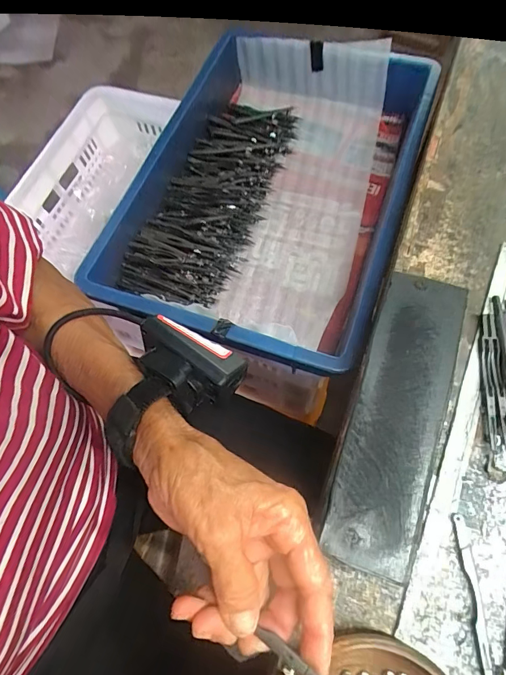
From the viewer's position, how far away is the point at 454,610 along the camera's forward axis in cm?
23.9

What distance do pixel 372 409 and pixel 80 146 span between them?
0.58 m

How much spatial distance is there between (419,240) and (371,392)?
145 mm

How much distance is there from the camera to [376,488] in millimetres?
258

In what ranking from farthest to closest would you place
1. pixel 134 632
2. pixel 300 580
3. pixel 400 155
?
pixel 400 155 > pixel 134 632 > pixel 300 580

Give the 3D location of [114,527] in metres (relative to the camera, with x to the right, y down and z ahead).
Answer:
(-0.122, 0.167, 0.347)

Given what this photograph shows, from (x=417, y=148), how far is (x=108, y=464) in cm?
45.8

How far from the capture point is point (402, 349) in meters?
0.29

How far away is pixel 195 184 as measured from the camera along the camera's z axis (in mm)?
469

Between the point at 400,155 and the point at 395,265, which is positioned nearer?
the point at 395,265

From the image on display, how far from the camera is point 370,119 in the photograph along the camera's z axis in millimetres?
515

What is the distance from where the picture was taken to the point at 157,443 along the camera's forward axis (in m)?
0.21

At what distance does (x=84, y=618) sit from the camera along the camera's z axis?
323mm

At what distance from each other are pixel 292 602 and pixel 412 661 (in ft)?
0.25

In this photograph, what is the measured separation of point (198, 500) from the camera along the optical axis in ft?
0.62

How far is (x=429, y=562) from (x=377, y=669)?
2.60 inches

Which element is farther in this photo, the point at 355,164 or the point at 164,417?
the point at 355,164

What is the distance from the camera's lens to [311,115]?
1.689ft

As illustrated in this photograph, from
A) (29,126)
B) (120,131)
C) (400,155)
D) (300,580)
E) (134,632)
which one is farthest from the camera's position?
(29,126)

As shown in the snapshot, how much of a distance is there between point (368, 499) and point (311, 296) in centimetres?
23.3

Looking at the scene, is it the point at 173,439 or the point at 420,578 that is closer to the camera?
the point at 173,439

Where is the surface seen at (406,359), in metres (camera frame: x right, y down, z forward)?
(0.112, 0.016, 0.287)

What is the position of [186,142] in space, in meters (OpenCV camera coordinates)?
(-0.082, -0.242, 0.491)
